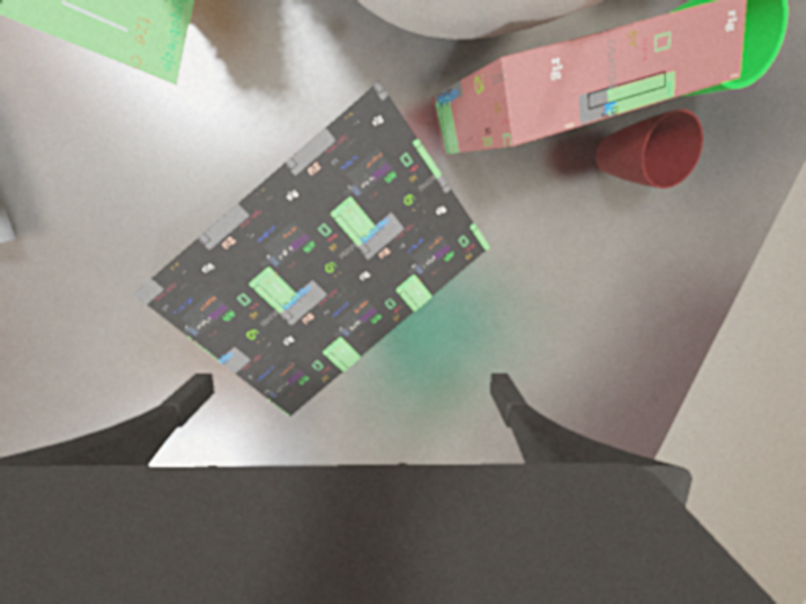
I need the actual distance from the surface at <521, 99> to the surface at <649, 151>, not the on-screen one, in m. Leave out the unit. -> 0.189
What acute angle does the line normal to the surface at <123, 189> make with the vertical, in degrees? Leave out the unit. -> 0
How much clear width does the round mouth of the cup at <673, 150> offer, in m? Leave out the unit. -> 0.049
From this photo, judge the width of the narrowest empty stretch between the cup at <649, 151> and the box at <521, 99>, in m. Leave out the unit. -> 0.012
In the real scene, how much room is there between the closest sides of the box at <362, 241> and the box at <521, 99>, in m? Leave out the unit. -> 0.017
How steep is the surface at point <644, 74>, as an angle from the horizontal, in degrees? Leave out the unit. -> 0
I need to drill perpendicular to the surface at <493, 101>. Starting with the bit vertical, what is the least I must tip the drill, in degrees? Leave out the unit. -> 90
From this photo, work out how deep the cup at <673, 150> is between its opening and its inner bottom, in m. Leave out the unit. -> 0.048
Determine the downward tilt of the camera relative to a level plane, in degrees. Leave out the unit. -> 66
